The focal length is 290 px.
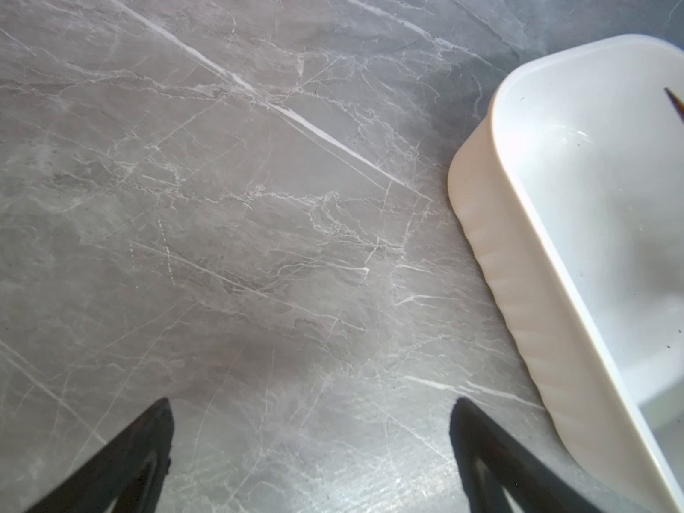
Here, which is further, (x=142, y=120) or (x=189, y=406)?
(x=142, y=120)

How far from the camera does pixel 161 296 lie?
0.164 m

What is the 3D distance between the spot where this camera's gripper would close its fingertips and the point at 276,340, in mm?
84

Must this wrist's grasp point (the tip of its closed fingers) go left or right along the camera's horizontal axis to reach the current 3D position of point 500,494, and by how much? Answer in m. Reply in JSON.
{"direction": "right", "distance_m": 0.053}

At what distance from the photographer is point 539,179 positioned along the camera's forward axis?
238 millimetres

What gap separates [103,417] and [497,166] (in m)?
0.247

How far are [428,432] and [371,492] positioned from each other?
4.6 centimetres

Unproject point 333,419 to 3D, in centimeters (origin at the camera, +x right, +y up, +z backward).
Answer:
(-0.6, -8.9, -17.0)

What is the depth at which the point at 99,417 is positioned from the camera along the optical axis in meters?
0.145

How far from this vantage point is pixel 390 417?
0.177 metres

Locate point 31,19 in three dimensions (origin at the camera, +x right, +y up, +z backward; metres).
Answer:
(-0.220, 0.157, -0.182)

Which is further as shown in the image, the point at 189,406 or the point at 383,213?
the point at 383,213

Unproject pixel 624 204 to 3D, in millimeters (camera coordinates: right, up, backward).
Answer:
(224, 39, -250)

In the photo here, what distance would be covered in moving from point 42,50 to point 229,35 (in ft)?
0.418

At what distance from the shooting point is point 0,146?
0.162 m

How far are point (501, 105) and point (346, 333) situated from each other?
150 mm

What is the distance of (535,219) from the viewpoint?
0.153 m

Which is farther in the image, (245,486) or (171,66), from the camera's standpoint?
(171,66)

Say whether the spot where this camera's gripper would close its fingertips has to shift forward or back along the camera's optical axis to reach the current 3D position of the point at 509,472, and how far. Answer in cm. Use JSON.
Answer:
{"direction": "back", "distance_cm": 2.0}

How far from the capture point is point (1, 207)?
155 millimetres

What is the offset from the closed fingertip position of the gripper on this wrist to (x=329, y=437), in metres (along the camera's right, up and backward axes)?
(0.001, -0.048, -0.073)

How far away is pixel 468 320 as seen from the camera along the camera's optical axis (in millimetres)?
201

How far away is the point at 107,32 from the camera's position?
0.191 metres

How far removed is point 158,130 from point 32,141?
0.250ft

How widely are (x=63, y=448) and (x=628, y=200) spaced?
0.414 m
